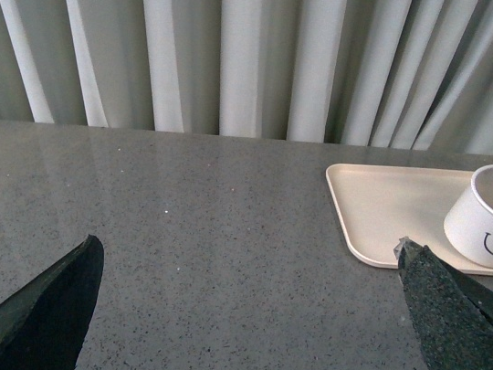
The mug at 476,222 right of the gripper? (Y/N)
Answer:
Y.
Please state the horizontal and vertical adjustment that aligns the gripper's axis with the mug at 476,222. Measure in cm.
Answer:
It's 28.1 centimeters right and 17.8 centimeters down.
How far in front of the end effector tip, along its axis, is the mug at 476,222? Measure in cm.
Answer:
About 24.1 centimeters, forward only.
